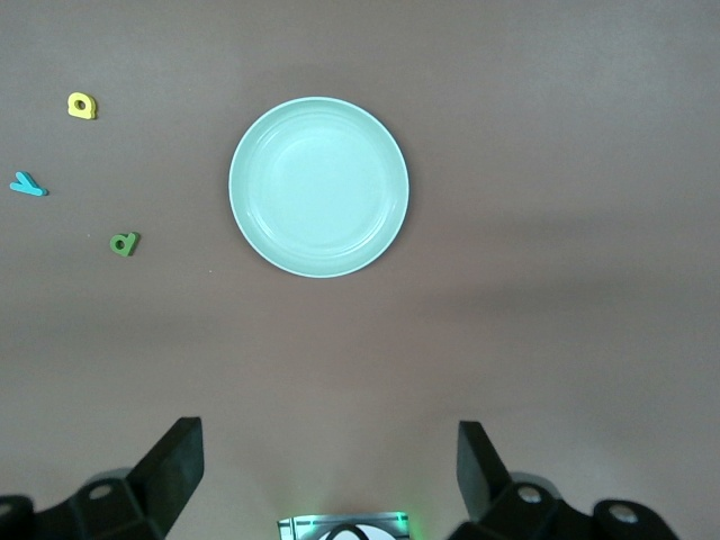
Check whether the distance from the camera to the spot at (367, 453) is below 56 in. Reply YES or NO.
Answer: YES.
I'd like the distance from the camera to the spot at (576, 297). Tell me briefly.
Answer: Maybe 21.8 in.
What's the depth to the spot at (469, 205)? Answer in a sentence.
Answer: The depth is 20.2 in.
